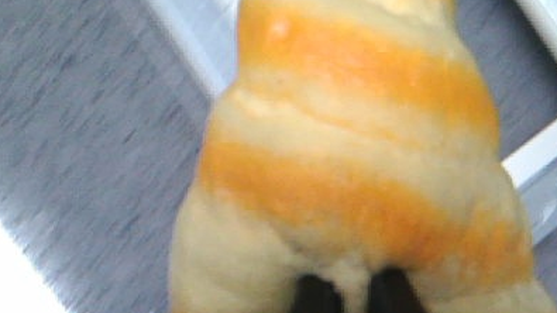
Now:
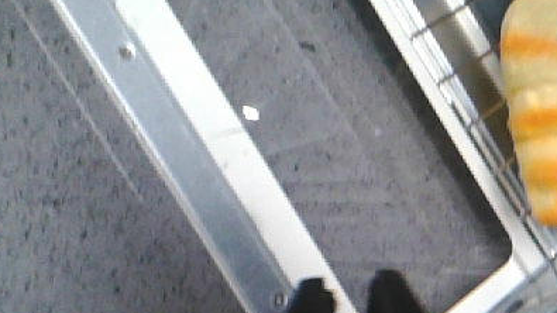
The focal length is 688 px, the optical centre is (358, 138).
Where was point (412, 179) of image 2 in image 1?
[463, 35]
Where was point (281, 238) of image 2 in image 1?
hidden
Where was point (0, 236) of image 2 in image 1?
[14, 93]
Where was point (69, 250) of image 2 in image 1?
[85, 108]
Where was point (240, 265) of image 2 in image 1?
hidden
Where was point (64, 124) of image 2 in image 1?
out of view
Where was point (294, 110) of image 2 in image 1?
out of view
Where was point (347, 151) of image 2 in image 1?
hidden
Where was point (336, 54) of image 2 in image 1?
out of view
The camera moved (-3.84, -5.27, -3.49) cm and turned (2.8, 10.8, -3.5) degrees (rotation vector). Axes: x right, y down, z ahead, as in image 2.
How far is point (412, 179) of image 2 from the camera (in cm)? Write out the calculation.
Match in image 1: (463, 35)
Lens distortion: small
Corrected for the turn = (463, 35) rotated by (-2.8, -10.8, 3.5) degrees = (337, 73)
Parallax in y = 73 - 179 = -106 px
Pixels from centre = 73 - 138 = -65 px
Depth = (focal length × move down - pixels from centre × move ahead) / parallax = (688 × (-5.27) - (-65) × (-3.49)) / (-106) = (-3625.76 - 226.85) / (-106) = -3852.61 / (-106) = 36.3 cm
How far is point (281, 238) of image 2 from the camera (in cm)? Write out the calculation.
Match in image 1: hidden, so can't triangulate
Depth by eye ≈ 28.9 cm
